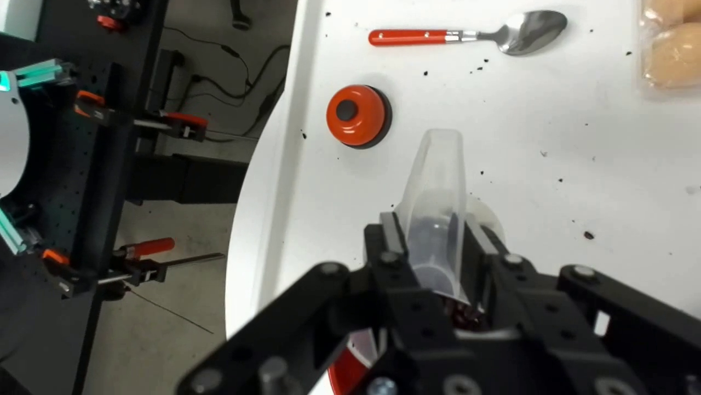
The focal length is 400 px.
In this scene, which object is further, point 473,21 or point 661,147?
point 473,21

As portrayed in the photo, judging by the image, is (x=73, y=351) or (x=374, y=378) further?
(x=73, y=351)

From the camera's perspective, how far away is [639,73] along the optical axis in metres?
0.35

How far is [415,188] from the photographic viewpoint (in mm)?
179

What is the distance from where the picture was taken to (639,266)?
344 mm

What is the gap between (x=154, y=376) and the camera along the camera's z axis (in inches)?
67.88

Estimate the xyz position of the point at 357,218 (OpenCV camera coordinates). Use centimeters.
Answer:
(0.8, 2.3, 45.3)

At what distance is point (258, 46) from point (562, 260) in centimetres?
136.0

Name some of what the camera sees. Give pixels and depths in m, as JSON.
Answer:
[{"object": "tray", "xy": [526, 125], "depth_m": 0.381}, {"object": "spoon", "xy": [467, 36], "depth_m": 0.403}]

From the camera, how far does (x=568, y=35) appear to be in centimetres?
36.9

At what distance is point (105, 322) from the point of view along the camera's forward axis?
6.094 ft

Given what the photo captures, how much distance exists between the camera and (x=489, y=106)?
0.40m

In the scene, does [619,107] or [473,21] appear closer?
[619,107]

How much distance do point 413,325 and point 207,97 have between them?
1.63 metres

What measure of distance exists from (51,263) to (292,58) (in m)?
0.38

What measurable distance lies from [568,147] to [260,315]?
0.35m

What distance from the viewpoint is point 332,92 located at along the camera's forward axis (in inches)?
18.37

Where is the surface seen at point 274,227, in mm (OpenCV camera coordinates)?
(-91, 36, 484)
